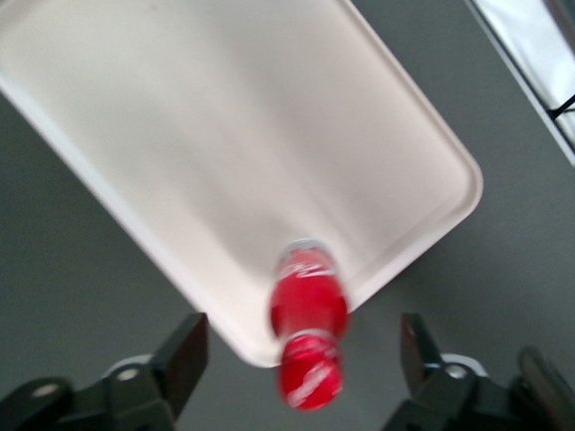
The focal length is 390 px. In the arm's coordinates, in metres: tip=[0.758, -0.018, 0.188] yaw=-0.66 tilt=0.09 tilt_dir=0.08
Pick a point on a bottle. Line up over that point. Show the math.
Bottle: pixel (309, 306)
Where the gripper would land: (299, 240)
Offset right in the picture: about 0.006 m
Offset up in the picture: about -0.019 m
Picture right, in the arm's axes = (cos(yaw), sin(yaw)) = (cos(-0.66), sin(-0.66)) = (0.790, -0.613)
Picture up, in the arm's axes = (-sin(yaw), cos(yaw)) = (0.613, 0.790)
Move = offset right * picture right + offset up * picture up = 0.006 * (0.790, -0.613) + (-0.019) * (0.613, 0.790) = (-0.007, -0.019) m
Target = tip + move = (0.758, -0.018) + (-0.007, -0.019) = (0.751, -0.037) m
Length of the move = sqrt((-0.007)^2 + (-0.019)^2) = 0.02025 m
Lined up to begin with (within 0.02 m)? 0.02025 >= 0.02, so no
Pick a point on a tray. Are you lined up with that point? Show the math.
Tray: pixel (217, 93)
Where the gripper would land: (299, 240)
Offset right in the picture: about -0.066 m
Offset up in the picture: about 0.127 m
Picture right, in the arm's axes = (cos(yaw), sin(yaw)) = (cos(-0.66), sin(-0.66)) = (0.790, -0.613)
Picture up, in the arm's axes = (-sin(yaw), cos(yaw)) = (0.613, 0.790)
Move = offset right * picture right + offset up * picture up = -0.066 * (0.790, -0.613) + 0.127 * (0.613, 0.790) = (0.026, 0.141) m
Target = tip + move = (0.758, -0.018) + (0.026, 0.141) = (0.784, 0.123) m
Length of the move = sqrt(0.026^2 + 0.141^2) = 0.143 m
Lined up (within 0.02 m)? 0.143 >= 0.02, so no
